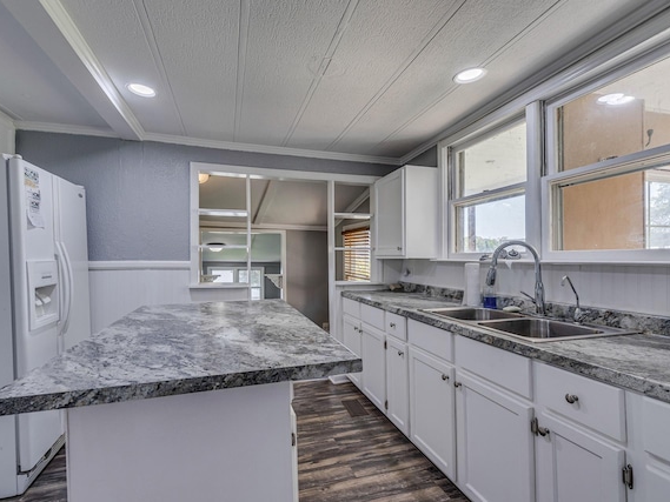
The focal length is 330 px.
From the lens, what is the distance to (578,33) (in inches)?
61.3

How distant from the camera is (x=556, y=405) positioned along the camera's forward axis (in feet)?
3.87

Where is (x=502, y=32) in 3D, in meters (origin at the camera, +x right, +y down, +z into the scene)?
(0.78, -1.03, 1.55)

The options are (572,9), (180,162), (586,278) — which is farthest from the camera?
(180,162)

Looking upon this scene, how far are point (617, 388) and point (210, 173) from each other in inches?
121

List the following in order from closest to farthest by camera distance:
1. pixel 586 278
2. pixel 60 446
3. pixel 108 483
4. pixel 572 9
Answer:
pixel 108 483 → pixel 572 9 → pixel 586 278 → pixel 60 446

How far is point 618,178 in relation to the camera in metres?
1.63

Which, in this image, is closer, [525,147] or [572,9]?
[572,9]

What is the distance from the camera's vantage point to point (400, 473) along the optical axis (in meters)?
1.89

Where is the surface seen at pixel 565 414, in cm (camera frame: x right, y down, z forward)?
(80, 57, 115)

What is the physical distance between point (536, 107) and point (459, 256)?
3.75 ft

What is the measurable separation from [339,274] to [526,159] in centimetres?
288

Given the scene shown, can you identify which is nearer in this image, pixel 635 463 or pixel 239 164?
pixel 635 463

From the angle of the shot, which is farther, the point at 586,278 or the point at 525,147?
the point at 525,147

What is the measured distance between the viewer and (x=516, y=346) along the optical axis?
4.30ft

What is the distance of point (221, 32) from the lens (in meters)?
1.53

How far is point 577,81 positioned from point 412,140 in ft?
4.56

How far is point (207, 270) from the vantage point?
251 inches

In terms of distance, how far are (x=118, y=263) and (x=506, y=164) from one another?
3133 millimetres

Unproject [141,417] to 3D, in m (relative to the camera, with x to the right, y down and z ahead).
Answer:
(-0.50, 0.44, 0.85)

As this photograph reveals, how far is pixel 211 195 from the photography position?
14.3 feet

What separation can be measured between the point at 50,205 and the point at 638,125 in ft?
10.6

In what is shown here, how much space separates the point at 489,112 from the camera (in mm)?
2286
